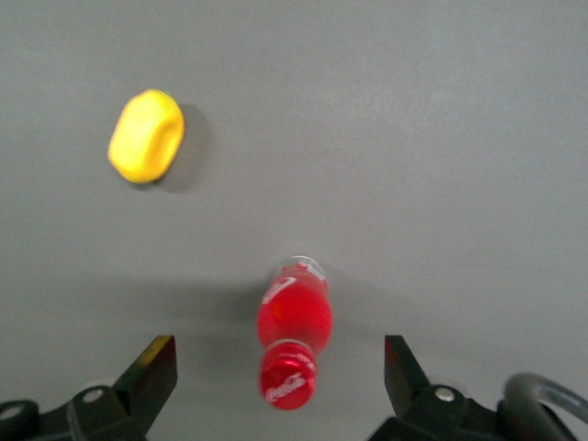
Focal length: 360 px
Looking down the gripper's axis, the fingertips are behind the coke bottle at x=294, y=331 by 4.0 cm.
Compared with the fingertips, the coke bottle at x=294, y=331 sits off to the side by 0.7 cm to the right.
